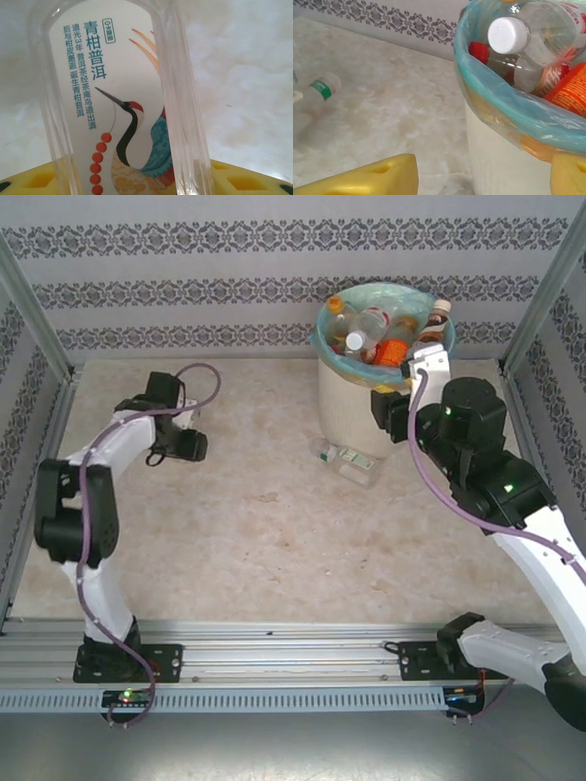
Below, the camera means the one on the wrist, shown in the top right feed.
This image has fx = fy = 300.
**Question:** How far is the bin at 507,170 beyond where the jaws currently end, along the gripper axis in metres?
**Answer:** about 0.154 m

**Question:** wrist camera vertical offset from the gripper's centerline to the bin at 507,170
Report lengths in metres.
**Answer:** 0.166 m down

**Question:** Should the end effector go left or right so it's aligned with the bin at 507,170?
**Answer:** right

